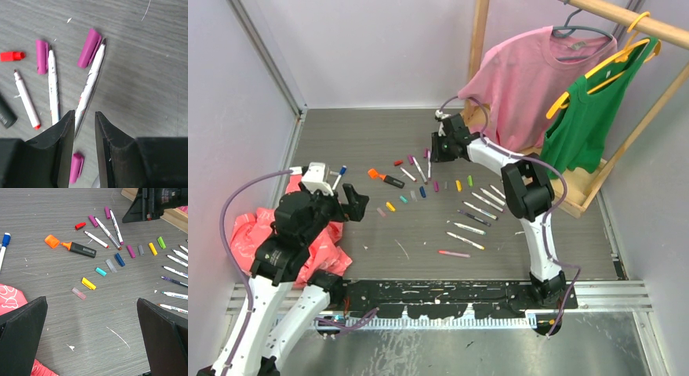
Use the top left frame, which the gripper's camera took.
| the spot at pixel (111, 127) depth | 10 cm |
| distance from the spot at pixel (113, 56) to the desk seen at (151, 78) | 4 cm |
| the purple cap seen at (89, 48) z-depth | 16 cm |
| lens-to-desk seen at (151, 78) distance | 16 cm |
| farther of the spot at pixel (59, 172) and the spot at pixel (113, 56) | the spot at pixel (113, 56) |
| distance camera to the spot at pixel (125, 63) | 16 cm |
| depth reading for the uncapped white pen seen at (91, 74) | 17 cm |
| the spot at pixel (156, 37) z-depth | 15 cm |
